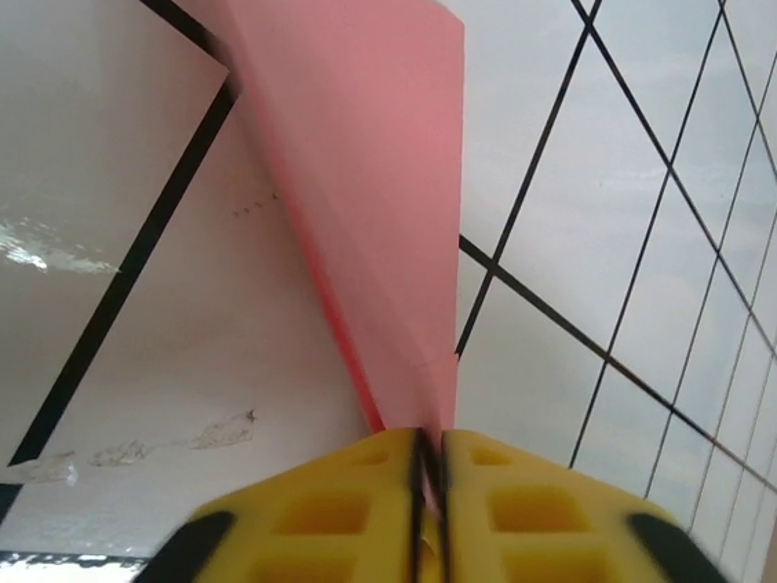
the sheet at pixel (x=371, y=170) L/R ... Left.
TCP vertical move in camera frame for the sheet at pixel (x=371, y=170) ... Up.
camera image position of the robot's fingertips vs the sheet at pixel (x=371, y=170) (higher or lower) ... Lower.
